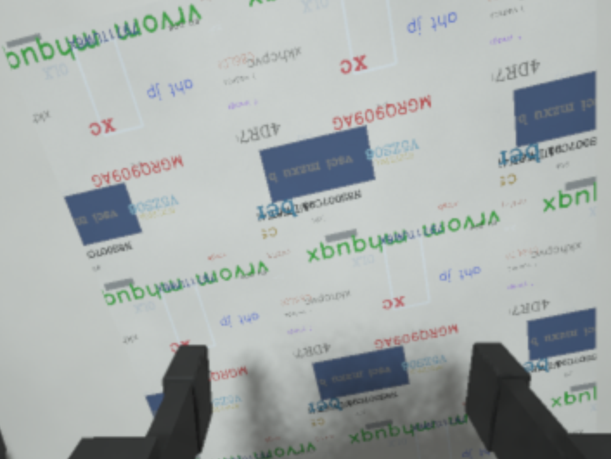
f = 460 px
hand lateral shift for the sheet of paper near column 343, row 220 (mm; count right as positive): 6
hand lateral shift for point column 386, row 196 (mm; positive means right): 23
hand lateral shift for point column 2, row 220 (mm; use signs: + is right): -135
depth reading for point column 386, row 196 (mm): 186
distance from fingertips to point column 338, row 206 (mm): 75
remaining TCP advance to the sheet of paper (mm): 62
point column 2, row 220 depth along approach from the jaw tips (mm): 63
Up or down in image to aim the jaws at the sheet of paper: up
